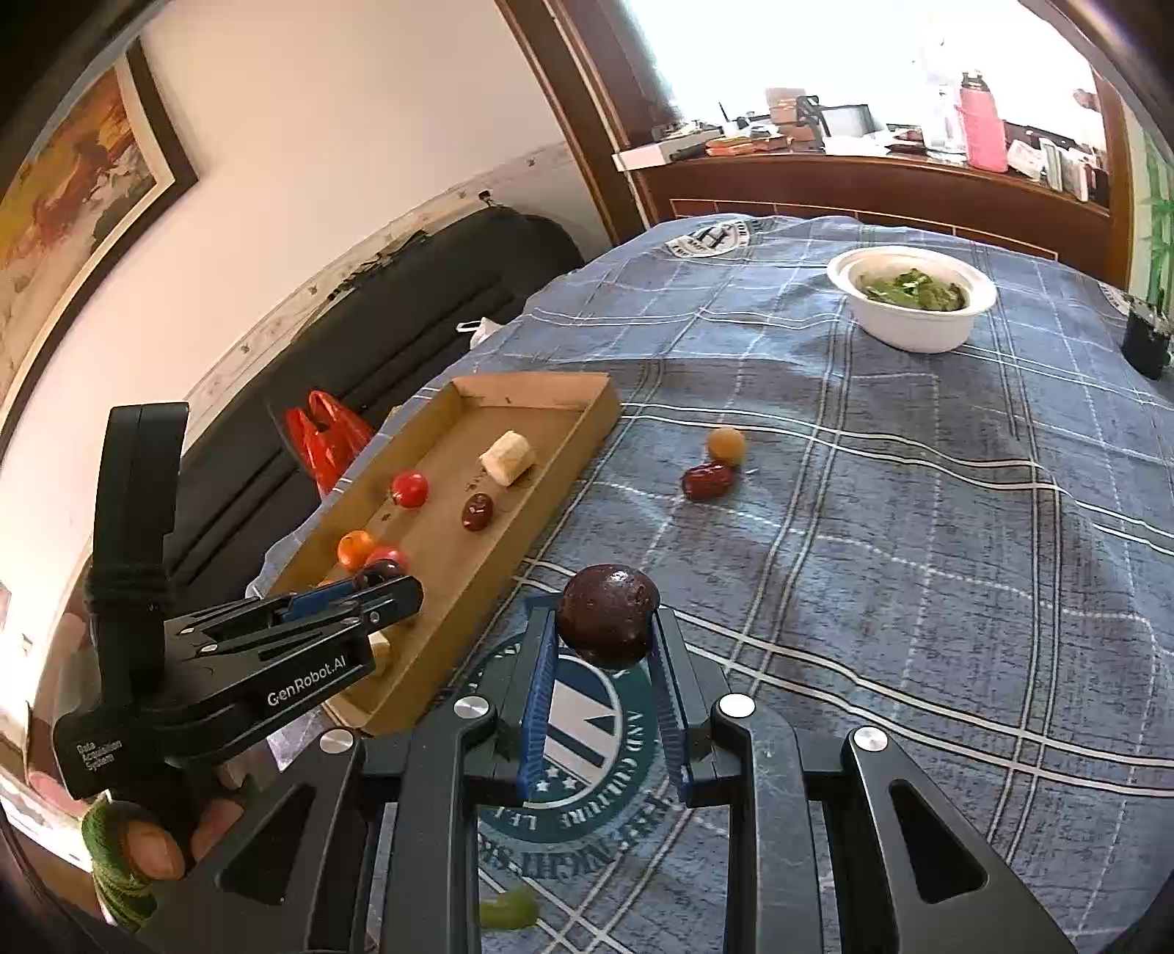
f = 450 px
If the camera had to dodge the blue plaid cloth at (939, 548), which way should it dodge, right or left?
a) left
b) right
Answer: a) left
Suppose someone stood far beyond both objects, looking straight back toward the camera. Which would be farther from them, the red date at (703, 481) or the brown round fruit at (605, 610)?
a) the red date
b) the brown round fruit
Answer: b) the brown round fruit
